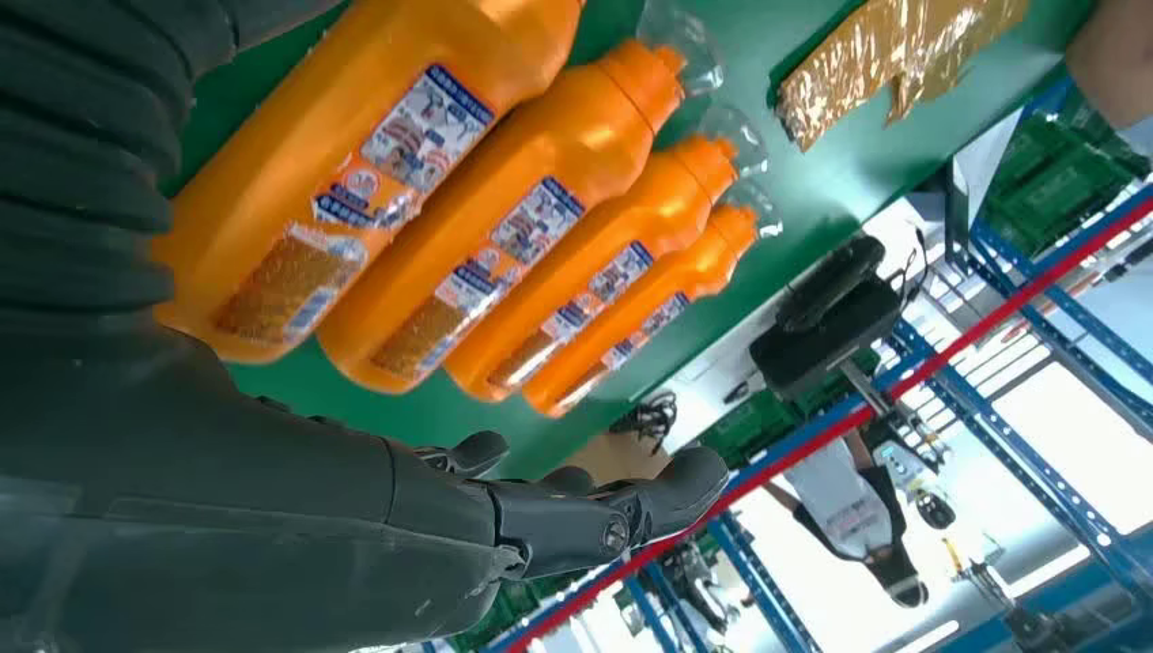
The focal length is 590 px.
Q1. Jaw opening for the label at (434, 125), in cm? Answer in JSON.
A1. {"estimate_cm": 3.9}

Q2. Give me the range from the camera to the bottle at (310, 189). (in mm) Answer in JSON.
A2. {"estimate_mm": 256}

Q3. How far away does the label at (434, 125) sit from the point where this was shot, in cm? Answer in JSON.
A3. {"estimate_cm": 26.1}

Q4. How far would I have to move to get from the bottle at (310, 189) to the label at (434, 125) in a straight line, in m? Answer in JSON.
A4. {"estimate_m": 0.061}

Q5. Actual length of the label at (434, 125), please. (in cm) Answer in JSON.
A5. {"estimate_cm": 8.3}

